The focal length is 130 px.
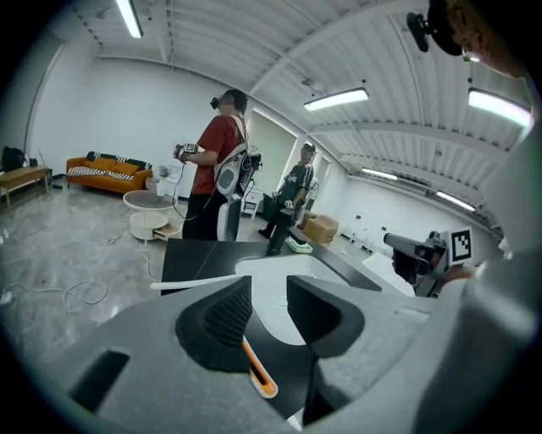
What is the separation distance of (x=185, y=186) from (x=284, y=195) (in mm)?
2143

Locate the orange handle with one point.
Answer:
[256,375]

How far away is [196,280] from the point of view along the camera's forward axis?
235 mm

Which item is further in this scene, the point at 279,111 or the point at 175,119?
the point at 279,111

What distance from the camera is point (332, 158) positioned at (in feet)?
13.84

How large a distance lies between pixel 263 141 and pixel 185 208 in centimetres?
238.4

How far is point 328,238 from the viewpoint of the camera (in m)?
3.29

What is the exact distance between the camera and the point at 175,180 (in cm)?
207.8

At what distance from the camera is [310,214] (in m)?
3.68

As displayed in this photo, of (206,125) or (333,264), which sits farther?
(206,125)

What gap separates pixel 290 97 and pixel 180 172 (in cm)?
271.0

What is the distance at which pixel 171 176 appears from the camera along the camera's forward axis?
2.01m

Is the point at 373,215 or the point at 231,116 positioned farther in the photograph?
the point at 373,215

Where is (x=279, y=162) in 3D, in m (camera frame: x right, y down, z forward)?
(0.238, -1.424, 3.411)

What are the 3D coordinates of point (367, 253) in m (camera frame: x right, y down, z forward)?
(3.266, 1.371, 3.617)

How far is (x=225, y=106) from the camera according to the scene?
0.73 meters

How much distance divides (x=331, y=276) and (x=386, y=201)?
500.4cm

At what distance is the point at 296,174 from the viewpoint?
173.0 centimetres
